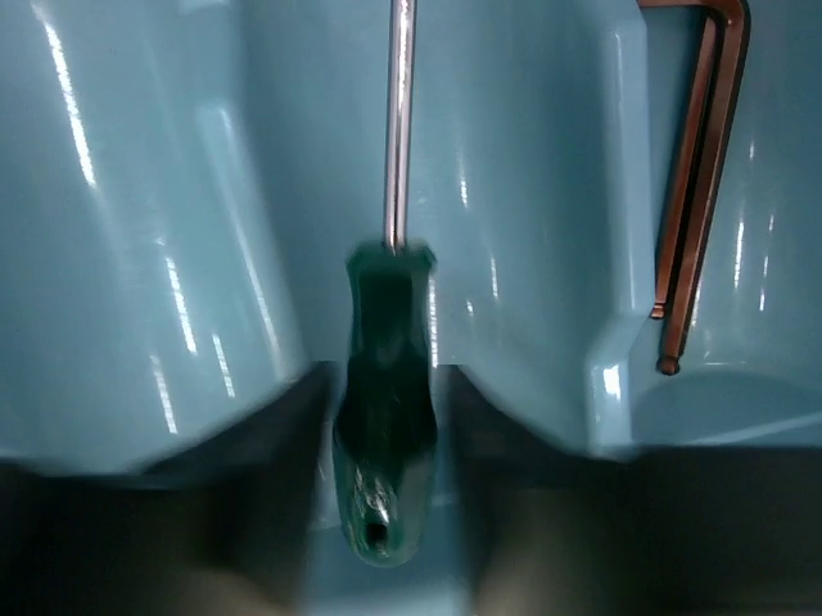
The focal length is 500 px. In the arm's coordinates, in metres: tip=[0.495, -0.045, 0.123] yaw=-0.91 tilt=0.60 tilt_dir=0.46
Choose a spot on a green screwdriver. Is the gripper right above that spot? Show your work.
Green screwdriver: at (385, 411)
Spot straight below the gripper: (387, 372)
Offset right in the picture ~ -0.004 m
Offset up in the picture ~ 0.003 m
Picture right, in the arm's axes = (cos(yaw), sin(yaw)) = (cos(-0.91), sin(-0.91)) = (0.614, -0.790)
Picture up, in the arm's axes = (-sin(yaw), cos(yaw)) = (0.790, 0.614)
Move = offset right * picture right + offset up * picture up = -0.004 * (0.614, -0.790) + 0.003 * (0.790, 0.614) = (0.000, 0.005) m
Target = tip + move = (0.495, -0.045) + (0.000, 0.005) = (0.495, -0.040) m
Length of the move = sqrt(0.000**2 + 0.005**2) = 0.005 m
Lined up (within 0.02 m)? 0.005 < 0.02, so yes
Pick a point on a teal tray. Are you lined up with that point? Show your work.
Teal tray: at (129, 257)
Spot straight below the gripper: (387, 372)
Offset right in the picture ~ -0.098 m
Offset up in the picture ~ 0.022 m
Picture right, in the arm's axes = (cos(yaw), sin(yaw)) = (cos(-0.91), sin(-0.91)) = (0.614, -0.790)
Picture up, in the arm's axes = (-sin(yaw), cos(yaw)) = (0.790, 0.614)
Move = offset right * picture right + offset up * picture up = -0.098 * (0.614, -0.790) + 0.022 * (0.790, 0.614) = (-0.043, 0.091) m
Target = tip + move = (0.495, -0.045) + (-0.043, 0.091) = (0.452, 0.046) m
Length of the move = sqrt((-0.043)**2 + 0.091**2) = 0.101 m
Lined up (within 0.02 m)? 0.101 >= 0.02, so no
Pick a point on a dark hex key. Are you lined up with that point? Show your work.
Dark hex key: at (700, 193)
Spot straight below the gripper: (387, 372)
Offset right in the picture ~ 0.142 m
Offset up in the picture ~ 0.048 m
Picture right, in the arm's axes = (cos(yaw), sin(yaw)) = (cos(-0.91), sin(-0.91)) = (0.614, -0.790)
Picture up, in the arm's axes = (-sin(yaw), cos(yaw)) = (0.790, 0.614)
Move = offset right * picture right + offset up * picture up = 0.142 * (0.614, -0.790) + 0.048 * (0.790, 0.614) = (0.125, -0.083) m
Target = tip + move = (0.495, -0.045) + (0.125, -0.083) = (0.620, -0.128) m
Length of the move = sqrt(0.125**2 + (-0.083)**2) = 0.150 m
Lined up (within 0.02 m)? 0.150 >= 0.02, so no
